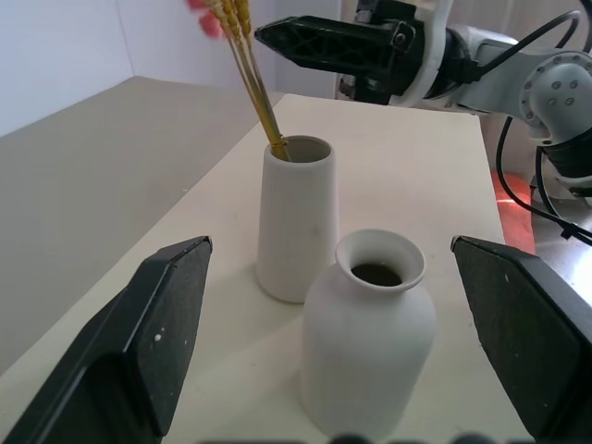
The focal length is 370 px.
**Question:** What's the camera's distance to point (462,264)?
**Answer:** about 9.6 cm

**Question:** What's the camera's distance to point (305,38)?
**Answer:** about 22.6 cm

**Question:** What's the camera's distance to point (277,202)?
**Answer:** about 27.8 cm

